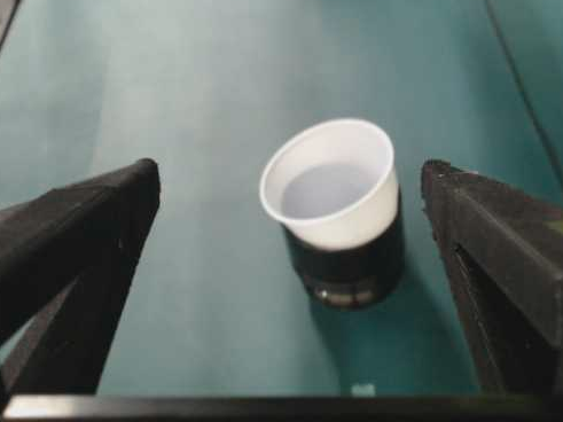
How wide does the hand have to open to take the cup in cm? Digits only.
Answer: 6.6
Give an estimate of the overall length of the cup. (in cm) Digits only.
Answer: 11.1
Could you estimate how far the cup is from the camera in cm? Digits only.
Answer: 43.7
